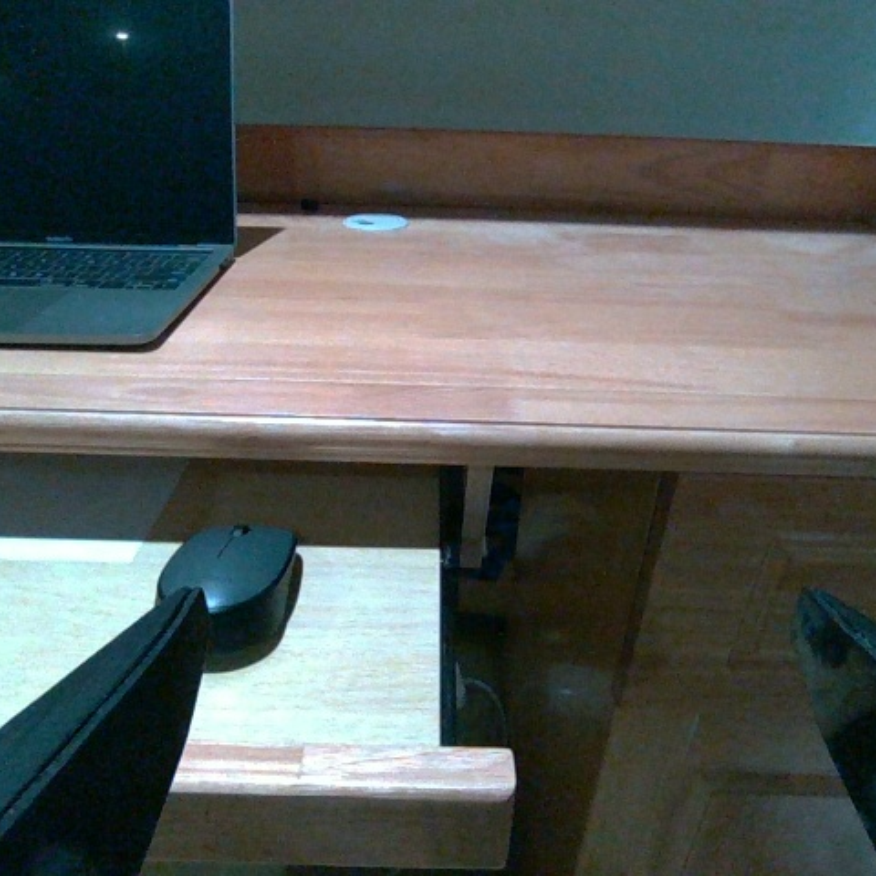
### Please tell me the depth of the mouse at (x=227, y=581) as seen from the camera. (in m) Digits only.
0.323

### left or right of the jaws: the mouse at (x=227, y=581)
left

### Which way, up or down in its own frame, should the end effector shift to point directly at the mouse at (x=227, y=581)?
down

